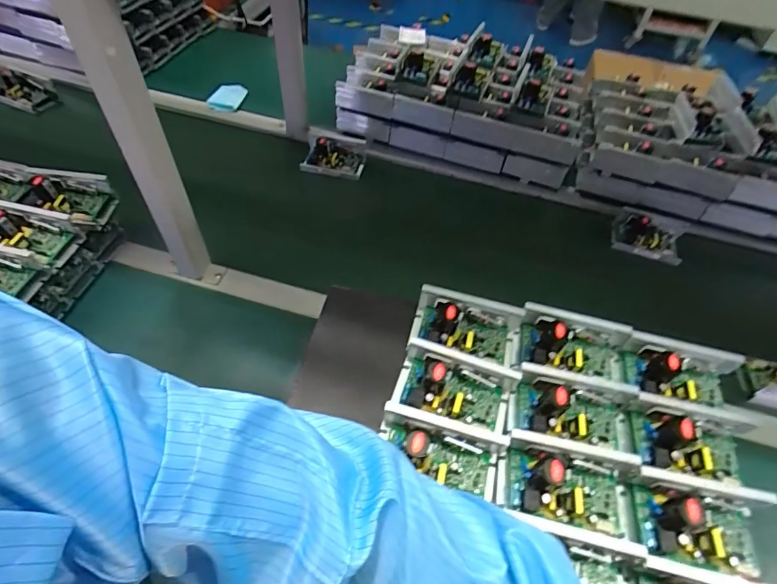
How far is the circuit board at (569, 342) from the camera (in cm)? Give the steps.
Edges: (521, 332), (622, 355)
Physical size ≈ 12.7 cm
Size in the image = √((622 - 521)² + (355 - 332)²) = 104 px
Focal length ≈ 430 px
Distance from the camera = focal length · physical size / size in the image = 430 · 12.7 / 104 = 52.5 cm
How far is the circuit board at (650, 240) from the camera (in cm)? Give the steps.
Edges: (610, 238), (681, 259)
Physical size ≈ 14.9 cm
Size in the image = √((681 - 610)² + (259 - 238)²) = 74 px
Distance from the camera = focal length · physical size / size in the image = 430 · 14.9 / 74 = 86.6 cm
